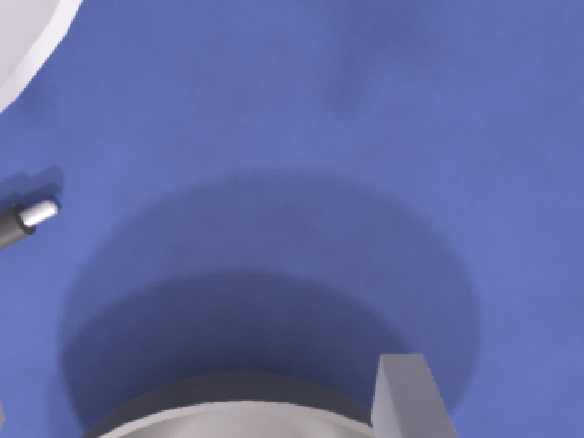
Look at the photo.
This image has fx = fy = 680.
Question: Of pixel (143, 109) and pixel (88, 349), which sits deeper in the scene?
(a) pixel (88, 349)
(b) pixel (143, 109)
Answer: (a)

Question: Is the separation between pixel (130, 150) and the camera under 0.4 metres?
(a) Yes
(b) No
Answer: (a)

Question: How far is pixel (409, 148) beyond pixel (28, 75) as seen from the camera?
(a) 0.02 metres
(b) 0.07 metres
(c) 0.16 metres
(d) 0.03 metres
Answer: (b)

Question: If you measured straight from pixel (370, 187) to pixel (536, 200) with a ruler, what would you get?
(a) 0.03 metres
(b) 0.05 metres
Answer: (b)

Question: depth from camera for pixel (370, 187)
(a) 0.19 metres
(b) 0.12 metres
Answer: (a)

